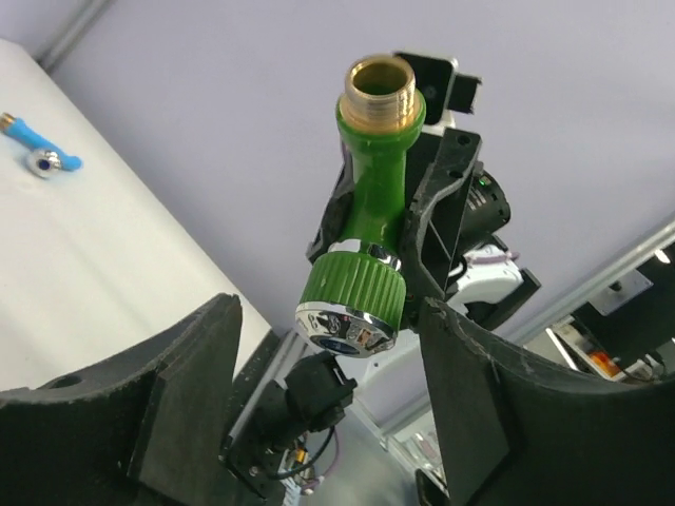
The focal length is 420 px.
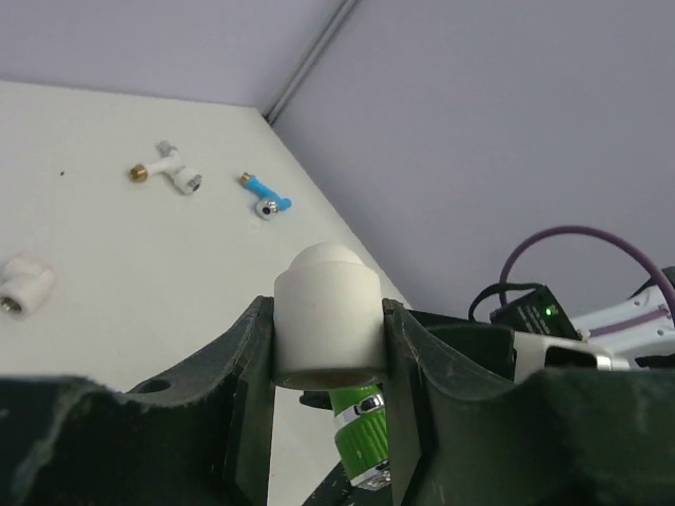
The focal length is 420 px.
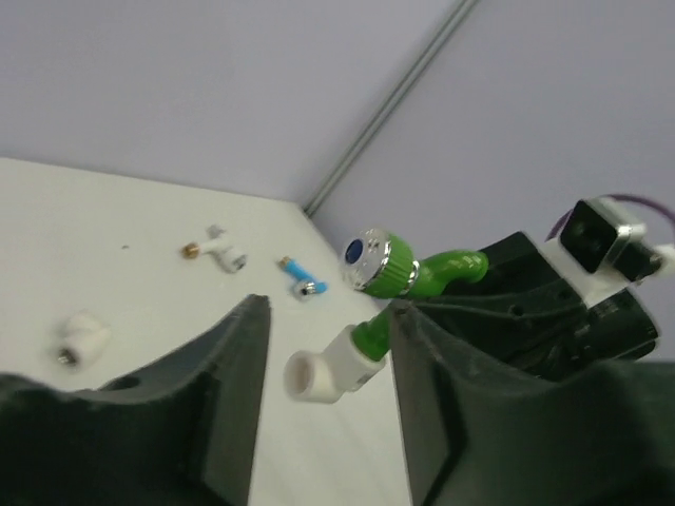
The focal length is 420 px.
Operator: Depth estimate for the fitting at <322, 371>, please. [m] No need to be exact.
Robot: 0.27 meters
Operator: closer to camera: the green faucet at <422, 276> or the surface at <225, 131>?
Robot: the green faucet at <422, 276>
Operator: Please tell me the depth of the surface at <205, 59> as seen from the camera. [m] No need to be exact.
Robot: 0.65 meters
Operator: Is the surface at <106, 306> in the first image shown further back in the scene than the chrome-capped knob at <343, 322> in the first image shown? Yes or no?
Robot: yes
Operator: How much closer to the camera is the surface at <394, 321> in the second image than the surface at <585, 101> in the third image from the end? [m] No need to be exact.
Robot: 0.61 meters
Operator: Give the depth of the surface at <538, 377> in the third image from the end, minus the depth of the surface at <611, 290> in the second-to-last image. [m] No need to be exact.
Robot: -0.66 meters
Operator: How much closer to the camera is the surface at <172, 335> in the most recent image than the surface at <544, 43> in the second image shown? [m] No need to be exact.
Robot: 0.18 meters
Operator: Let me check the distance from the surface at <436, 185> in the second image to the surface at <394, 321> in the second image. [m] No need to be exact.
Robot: 0.79 meters
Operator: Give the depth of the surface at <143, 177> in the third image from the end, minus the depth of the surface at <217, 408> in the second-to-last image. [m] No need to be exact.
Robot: 0.77 meters
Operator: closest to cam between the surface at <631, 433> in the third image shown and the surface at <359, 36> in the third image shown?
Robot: the surface at <631, 433> in the third image shown
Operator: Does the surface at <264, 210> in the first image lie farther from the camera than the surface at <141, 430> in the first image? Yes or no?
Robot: yes
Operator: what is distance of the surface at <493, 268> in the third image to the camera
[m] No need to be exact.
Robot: 0.28 meters
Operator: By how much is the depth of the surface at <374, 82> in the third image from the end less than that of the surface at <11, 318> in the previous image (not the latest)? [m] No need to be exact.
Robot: 0.28 meters
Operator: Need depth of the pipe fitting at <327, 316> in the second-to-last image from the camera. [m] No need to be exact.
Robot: 0.12 meters
